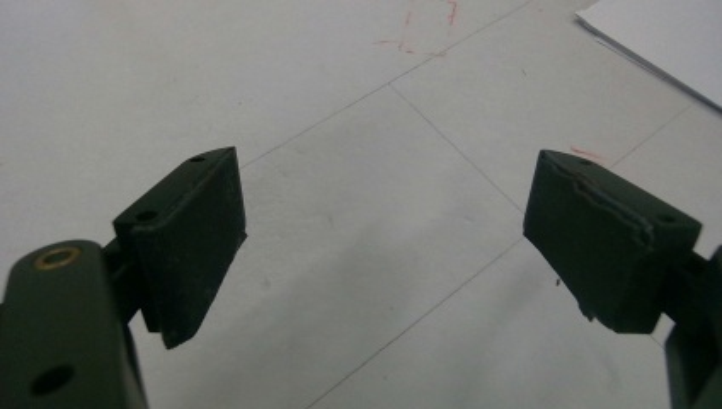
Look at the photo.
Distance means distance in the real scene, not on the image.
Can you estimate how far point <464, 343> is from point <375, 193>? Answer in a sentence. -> The estimated distance from point <464, 343> to point <375, 193> is 6.4 centimetres.
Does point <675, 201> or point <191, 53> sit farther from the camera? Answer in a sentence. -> Checking point <675, 201> against point <191, 53>, the farther from the camera turns out to be point <191, 53>.
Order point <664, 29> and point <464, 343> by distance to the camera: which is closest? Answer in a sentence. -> Of the two, point <664, 29> and point <464, 343>, the one nearest the camera is point <464, 343>.
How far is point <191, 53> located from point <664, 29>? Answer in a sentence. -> In the real scene, point <191, 53> and point <664, 29> are separated by 23.7 centimetres, point to point.
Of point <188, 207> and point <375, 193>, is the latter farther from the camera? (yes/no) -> yes
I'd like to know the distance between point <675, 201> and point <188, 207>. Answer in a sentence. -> The segment joining point <675, 201> and point <188, 207> has a length of 16.9 centimetres.
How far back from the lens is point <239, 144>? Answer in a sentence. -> From the lens, point <239, 144> is about 16.4 centimetres away.
